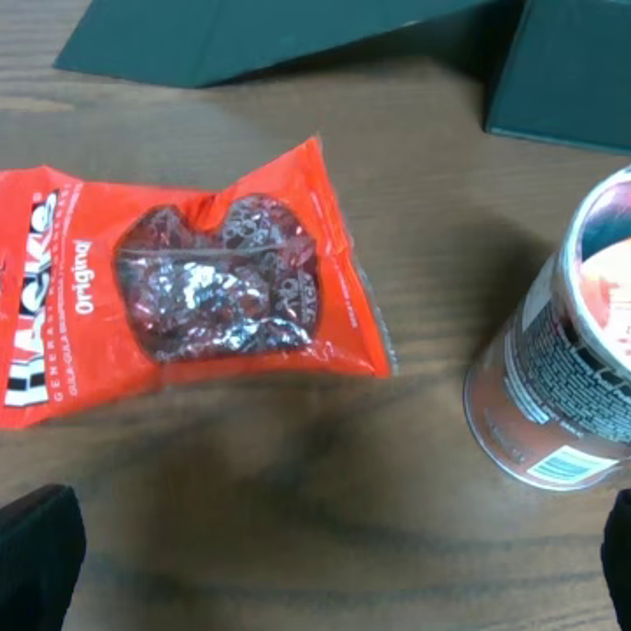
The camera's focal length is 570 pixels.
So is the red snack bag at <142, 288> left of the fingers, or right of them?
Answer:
left
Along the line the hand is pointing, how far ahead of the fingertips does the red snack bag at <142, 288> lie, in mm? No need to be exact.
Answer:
122
